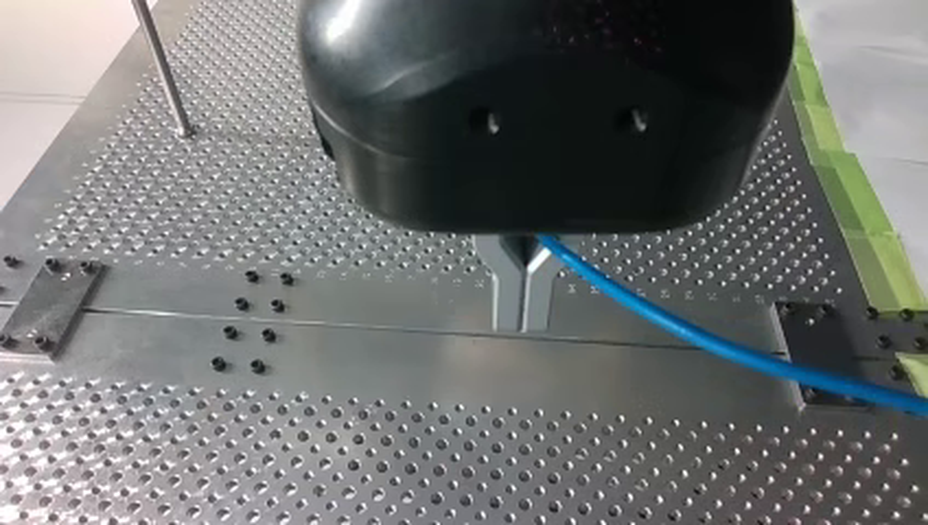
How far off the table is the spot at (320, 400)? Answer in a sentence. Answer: Measured up from the table, the spot at (320, 400) is at 0.000 metres.
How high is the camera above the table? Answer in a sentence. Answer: The camera is 0.440 metres above the table.
